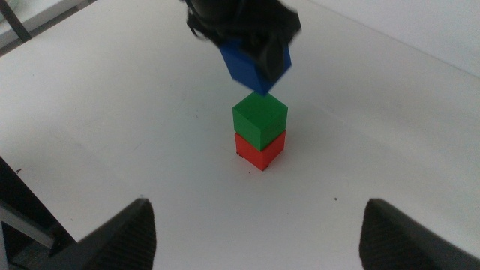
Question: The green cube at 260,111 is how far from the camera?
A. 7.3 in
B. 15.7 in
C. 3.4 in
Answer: B. 15.7 in

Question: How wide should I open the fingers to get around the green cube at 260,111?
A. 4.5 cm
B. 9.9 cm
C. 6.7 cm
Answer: C. 6.7 cm

